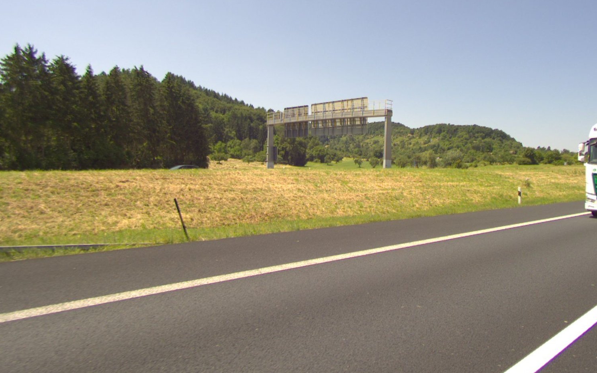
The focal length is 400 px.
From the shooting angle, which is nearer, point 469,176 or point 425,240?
point 425,240

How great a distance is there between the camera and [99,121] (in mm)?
66295

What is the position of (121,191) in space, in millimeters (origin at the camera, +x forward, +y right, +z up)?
(13861, -6097, -151)

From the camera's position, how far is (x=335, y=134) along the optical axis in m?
48.7

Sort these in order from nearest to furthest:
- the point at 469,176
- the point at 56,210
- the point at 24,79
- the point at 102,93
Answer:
the point at 56,210, the point at 469,176, the point at 24,79, the point at 102,93

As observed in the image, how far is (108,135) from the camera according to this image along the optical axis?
6654cm

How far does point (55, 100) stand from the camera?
59.4 m

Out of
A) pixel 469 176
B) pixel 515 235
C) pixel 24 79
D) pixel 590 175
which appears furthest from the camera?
pixel 24 79

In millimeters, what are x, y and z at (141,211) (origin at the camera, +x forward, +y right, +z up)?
(12624, -4943, -754)

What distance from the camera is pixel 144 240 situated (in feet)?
29.7

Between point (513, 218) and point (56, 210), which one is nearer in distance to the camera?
point (56, 210)

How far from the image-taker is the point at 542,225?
38.4ft

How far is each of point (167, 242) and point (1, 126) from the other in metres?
55.0

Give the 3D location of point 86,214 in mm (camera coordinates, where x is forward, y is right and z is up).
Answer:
(11720, -6155, -784)

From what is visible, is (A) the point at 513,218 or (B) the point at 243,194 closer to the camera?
(A) the point at 513,218

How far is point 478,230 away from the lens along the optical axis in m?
10.9

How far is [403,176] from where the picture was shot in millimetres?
27326

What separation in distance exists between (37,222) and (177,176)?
6971mm

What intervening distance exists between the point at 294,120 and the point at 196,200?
38.2 metres

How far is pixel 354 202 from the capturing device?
18720mm

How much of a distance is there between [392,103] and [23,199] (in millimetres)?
36445

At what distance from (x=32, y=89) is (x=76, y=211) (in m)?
50.9

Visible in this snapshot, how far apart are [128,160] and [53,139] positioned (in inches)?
465
